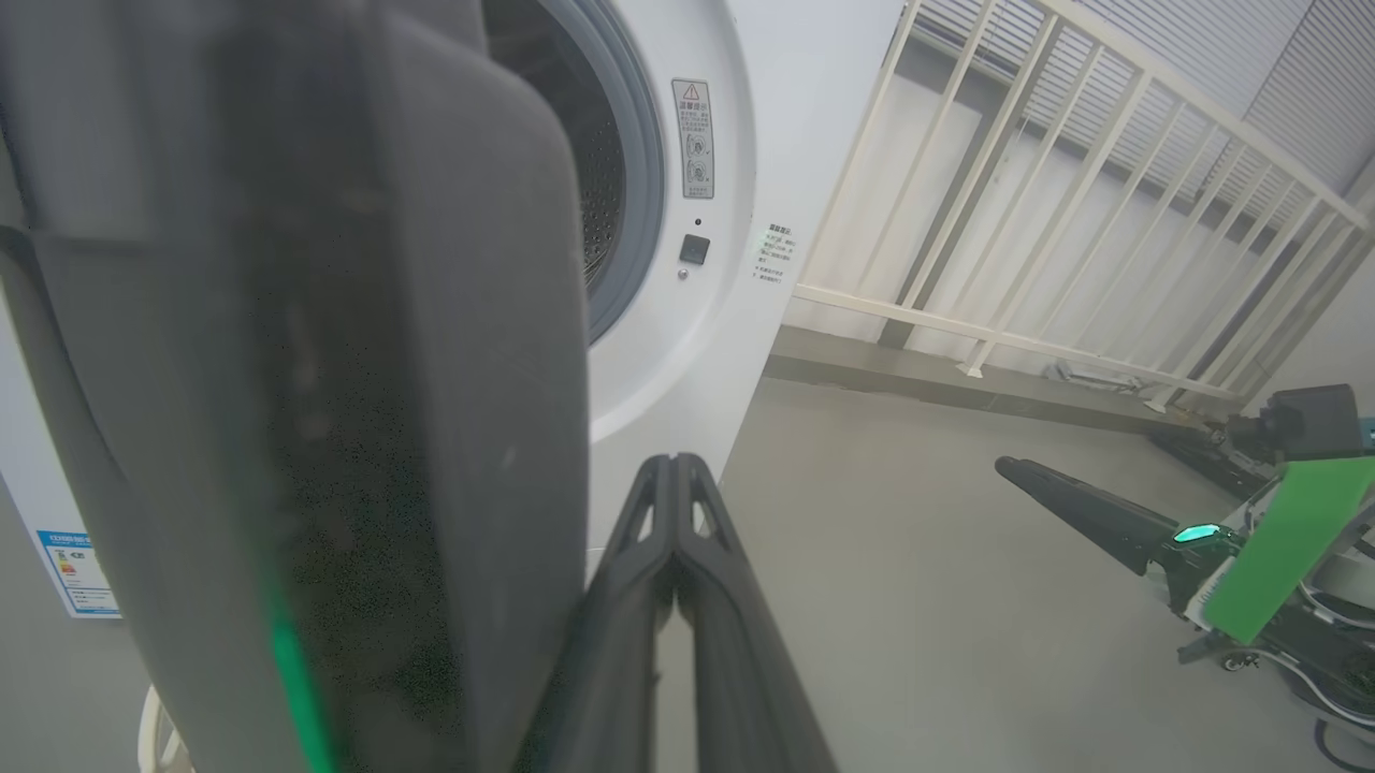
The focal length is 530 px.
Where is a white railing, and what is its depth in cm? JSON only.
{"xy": [1110, 286], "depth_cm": 140.1}
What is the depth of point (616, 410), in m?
0.48
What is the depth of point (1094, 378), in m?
1.56
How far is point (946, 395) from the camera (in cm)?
143.3
